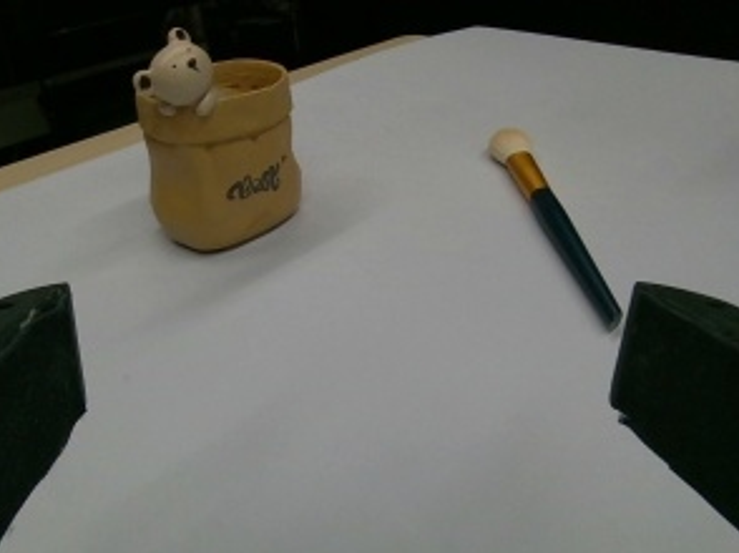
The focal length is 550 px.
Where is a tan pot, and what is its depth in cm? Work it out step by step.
Pixel: (224, 172)
Edge pixels: (151, 166), (290, 145)
Size in pixels = √((290 - 151)² + (166 - 145)²) = 141 px
Actual size ≈ 7.1 cm
Distance = focal length × actual size / size in pixels = 550 × 7.1 / 141 = 27.7 cm
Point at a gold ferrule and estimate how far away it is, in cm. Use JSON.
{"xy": [521, 164], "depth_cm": 31.7}
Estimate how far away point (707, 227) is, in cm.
27.7
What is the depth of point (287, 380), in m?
0.214
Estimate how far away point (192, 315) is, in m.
0.250
